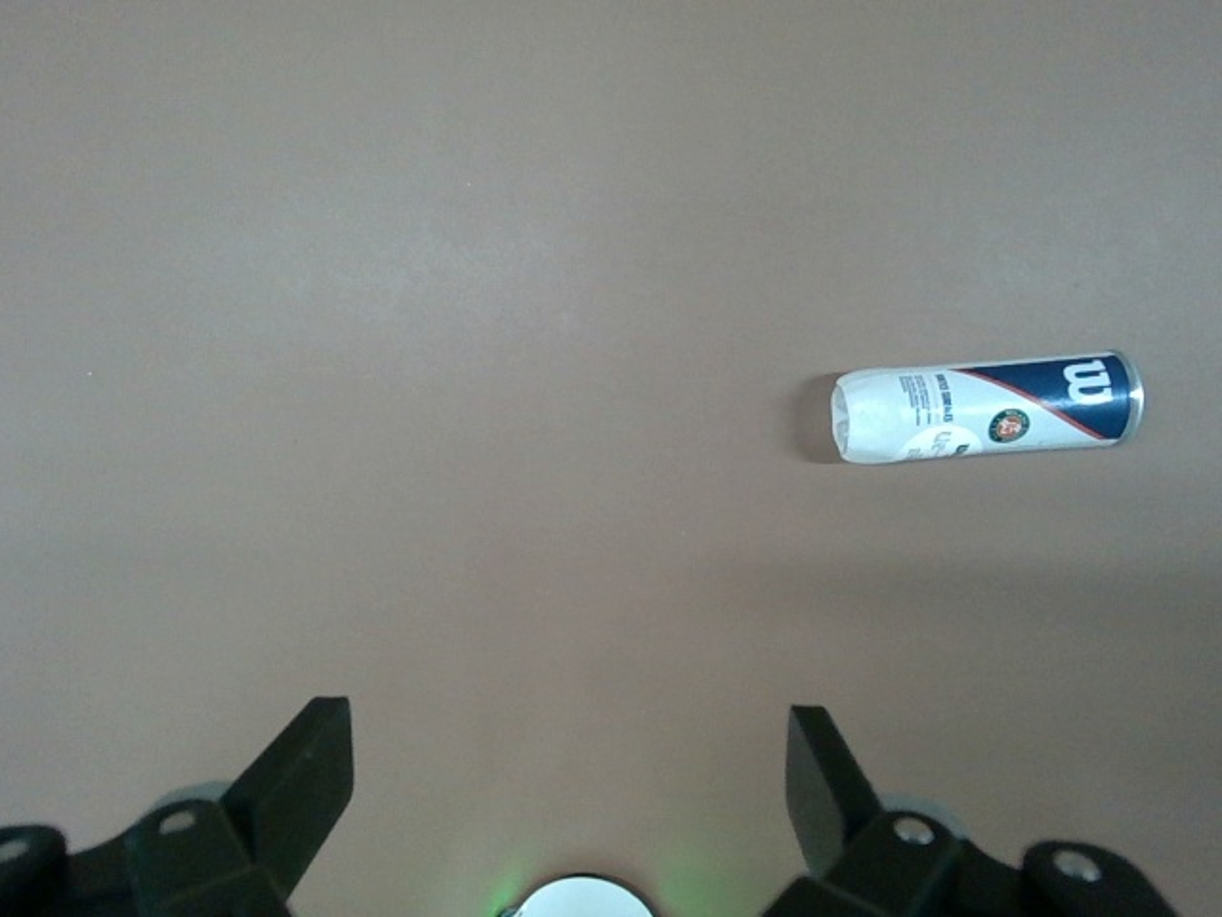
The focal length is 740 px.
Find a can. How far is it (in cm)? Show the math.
Position in the image: (1051, 402)
Edge pixels: (834, 419), (1142, 396)
Size in the image = sqrt((1142 - 834)**2 + (419 - 396)**2) = 309 px
True size ~ 22.5 cm
Distance = focal length * true size / size in the image = 740 * 22.5 / 309 = 53.9 cm
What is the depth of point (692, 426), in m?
0.64
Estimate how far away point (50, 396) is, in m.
0.67
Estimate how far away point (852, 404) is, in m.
0.57
